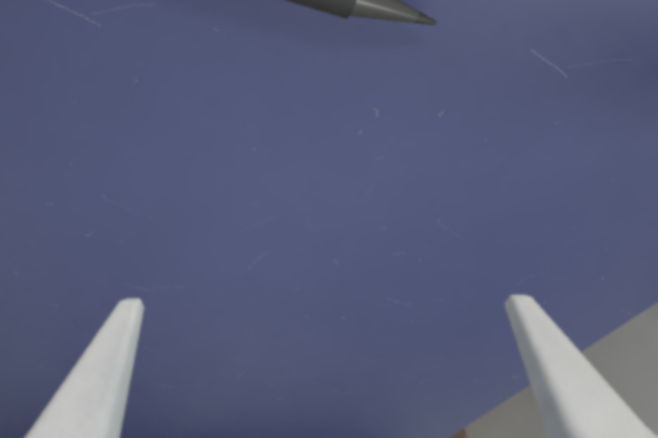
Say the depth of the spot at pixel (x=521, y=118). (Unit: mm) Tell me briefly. About 276 mm from the camera.
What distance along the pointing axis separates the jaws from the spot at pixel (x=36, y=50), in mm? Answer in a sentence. I'd say 177 mm.
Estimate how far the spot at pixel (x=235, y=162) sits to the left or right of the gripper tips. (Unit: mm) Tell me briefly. 40 mm left or so.
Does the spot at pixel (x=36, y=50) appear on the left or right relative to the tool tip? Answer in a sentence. It's left for the spot at pixel (x=36, y=50).
